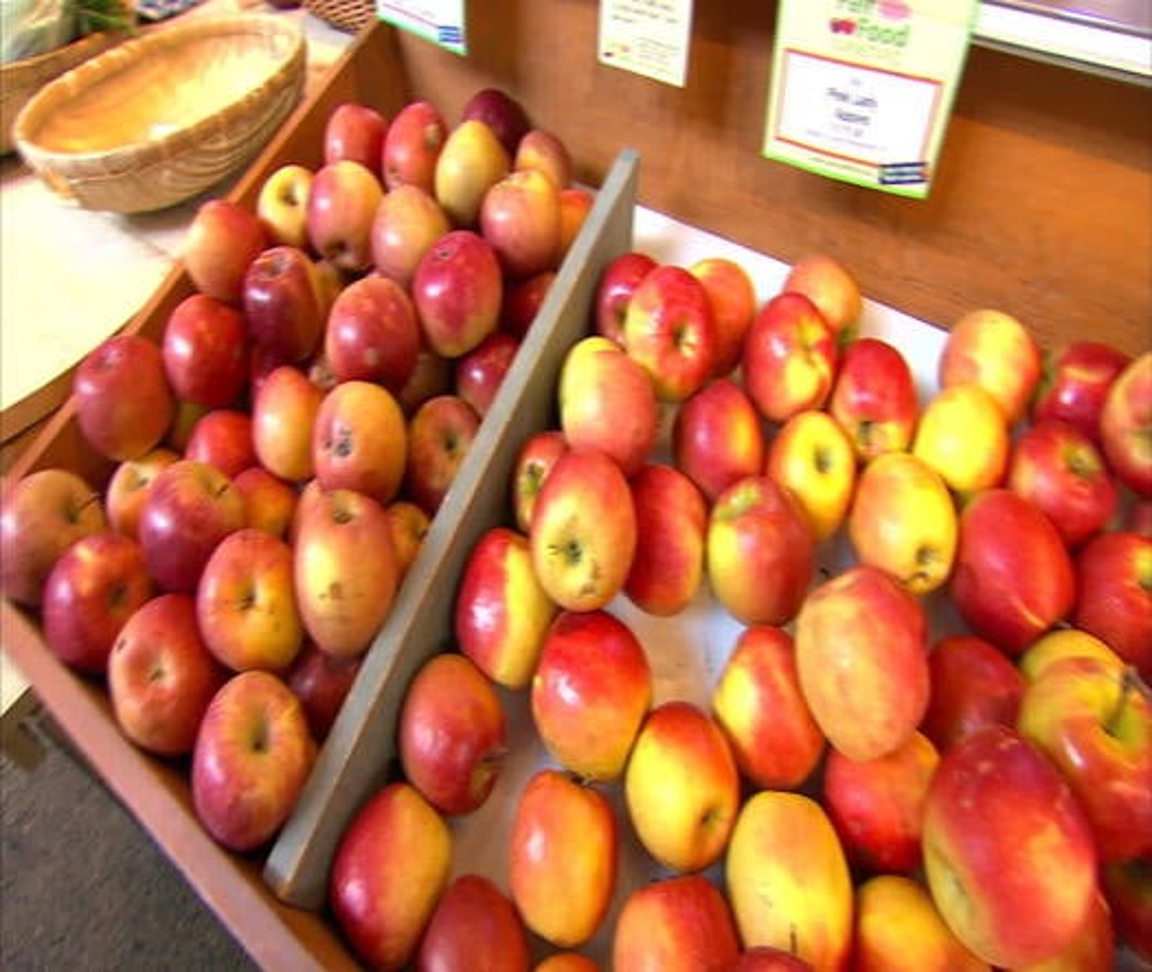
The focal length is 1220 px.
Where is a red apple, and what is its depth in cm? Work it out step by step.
Location: (1098, 747)
Edge pixels: (1063, 659), (1137, 854)
Span in pixels = √((1137 - 1063)² + (854 - 659)²) = 209 px
Actual span ≈ 7.9 cm
Distance = focal length · actual span / span in pixels = 1220 · 7.9 / 209 = 46.1 cm
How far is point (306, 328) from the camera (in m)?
0.658
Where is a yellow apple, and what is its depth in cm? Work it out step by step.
Location: (681, 786)
Edge pixels: (676, 701), (687, 872)
Span in pixels = √((687 - 676)² + (872 - 701)²) = 171 px
Actual span ≈ 7.2 cm
Distance = focal length · actual span / span in pixels = 1220 · 7.2 / 171 = 51.4 cm
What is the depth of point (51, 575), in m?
0.573
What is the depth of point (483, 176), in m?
0.694
